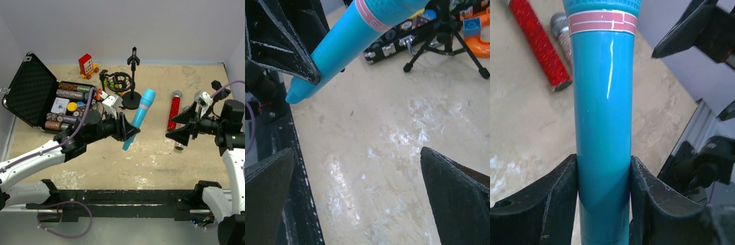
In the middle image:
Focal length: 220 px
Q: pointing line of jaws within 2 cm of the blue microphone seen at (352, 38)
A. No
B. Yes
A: A
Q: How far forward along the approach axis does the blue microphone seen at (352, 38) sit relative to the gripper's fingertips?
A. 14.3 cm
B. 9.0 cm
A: B
